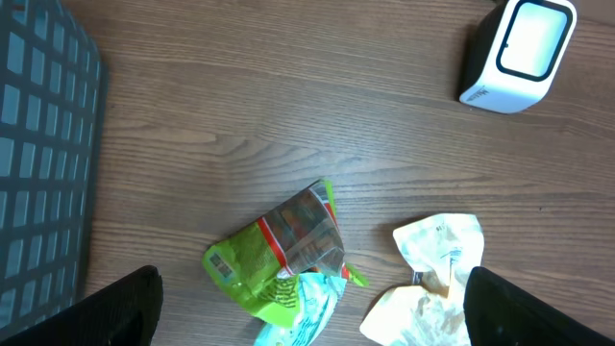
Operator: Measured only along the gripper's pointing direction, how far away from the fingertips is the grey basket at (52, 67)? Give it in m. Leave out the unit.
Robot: 0.202
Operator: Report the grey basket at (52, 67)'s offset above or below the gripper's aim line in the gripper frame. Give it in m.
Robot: up: 0.038
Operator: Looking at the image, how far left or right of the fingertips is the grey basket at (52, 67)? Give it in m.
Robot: left: 0.216
